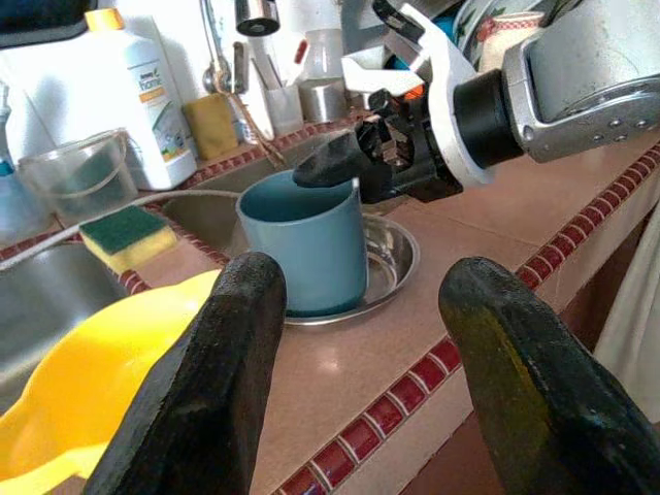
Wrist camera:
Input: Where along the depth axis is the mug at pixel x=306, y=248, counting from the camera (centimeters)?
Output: I'd say 25.4 cm.
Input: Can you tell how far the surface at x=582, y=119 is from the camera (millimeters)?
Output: Its depth is about 184 mm.
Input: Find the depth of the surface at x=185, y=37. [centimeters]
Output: Its depth is about 63.4 cm.
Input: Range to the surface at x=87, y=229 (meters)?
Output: The depth is 0.456 m.
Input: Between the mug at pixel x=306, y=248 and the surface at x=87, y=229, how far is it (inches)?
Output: They're about 12.8 in apart.
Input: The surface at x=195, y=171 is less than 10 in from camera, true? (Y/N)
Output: N
